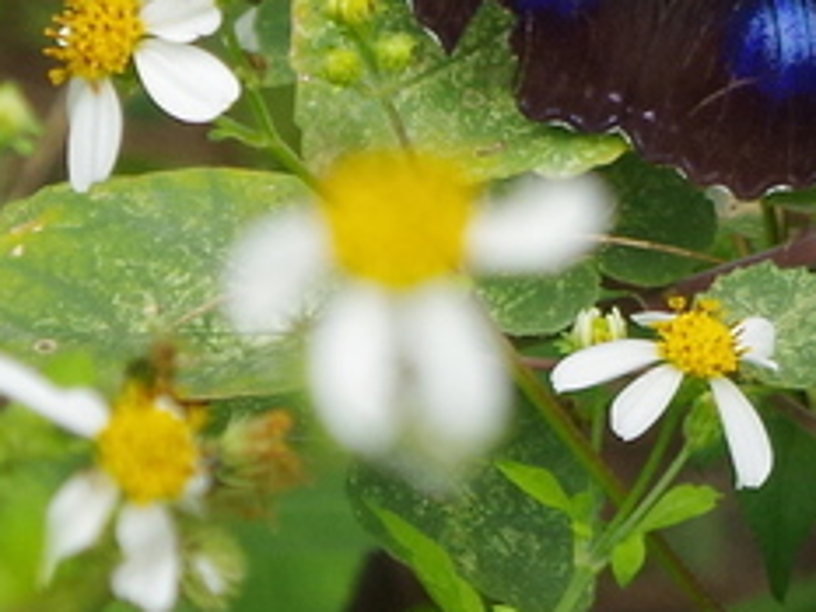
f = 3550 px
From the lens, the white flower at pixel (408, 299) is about 8.8 inches away.
